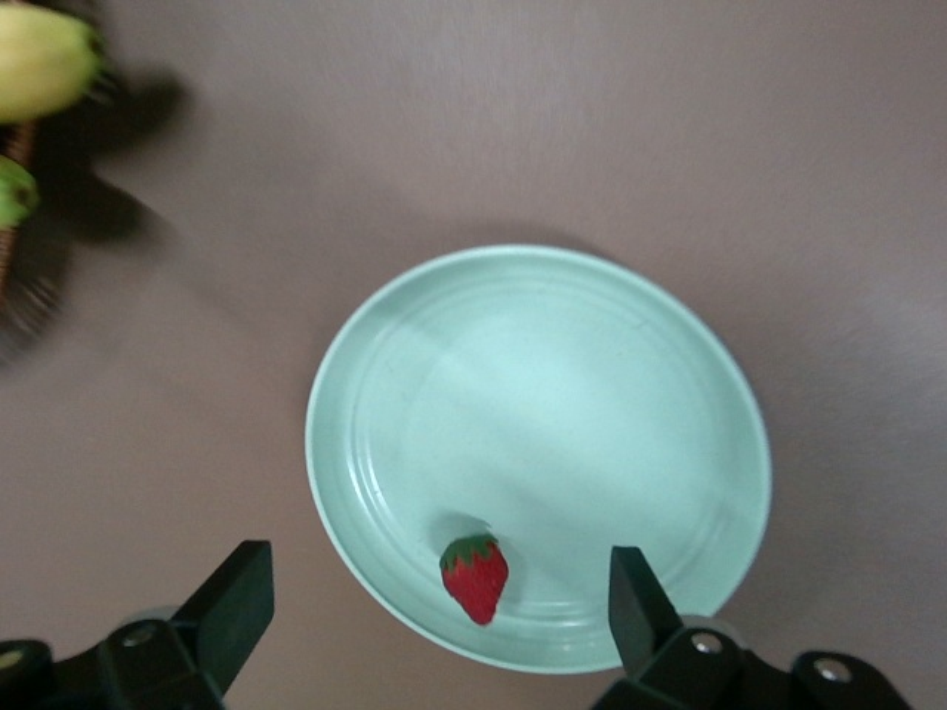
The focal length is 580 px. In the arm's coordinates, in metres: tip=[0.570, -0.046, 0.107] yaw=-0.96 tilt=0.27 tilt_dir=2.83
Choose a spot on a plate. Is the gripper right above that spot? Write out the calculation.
Plate: at (521, 392)
Going straight down, the gripper lands at: (504, 440)
Gap right in the image ≈ 0.007 m
Gap up in the image ≈ 0.024 m
Image right, in the arm's axes = (cos(yaw), sin(yaw)) = (cos(-0.96), sin(-0.96)) = (0.574, -0.819)
Image up, in the arm's axes = (-sin(yaw), cos(yaw)) = (0.819, 0.574)
Move = gap right × image right + gap up × image up = 0.007 × (0.574, -0.819) + 0.024 × (0.819, 0.574) = (0.024, 0.008) m
Target = tip + move = (0.570, -0.046) + (0.024, 0.008) = (0.594, -0.038) m
Distance to move = √(0.024² + 0.008²) = 0.025 m
Lined up (within 0.02 m)? 0.025 ≥ 0.02, so no
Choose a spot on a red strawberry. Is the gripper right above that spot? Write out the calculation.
Red strawberry: at (475, 570)
Going straight down, the gripper lands at: (504, 440)
Gap right in the image ≈ -0.012 m
Gap up in the image ≈ -0.060 m
Image right, in the arm's axes = (cos(yaw), sin(yaw)) = (cos(-0.96), sin(-0.96)) = (0.574, -0.819)
Image up, in the arm's axes = (-sin(yaw), cos(yaw)) = (0.819, 0.574)
Move = gap right × image right + gap up × image up = -0.012 × (0.574, -0.819) + (-0.060) × (0.819, 0.574) = (-0.056, -0.025) m
Target = tip + move = (0.570, -0.046) + (-0.056, -0.025) = (0.514, -0.071) m
Distance to move = √((-0.056)² + (-0.025)²) = 0.061 m
Lined up (within 0.02 m)? 0.061 ≥ 0.02, so no
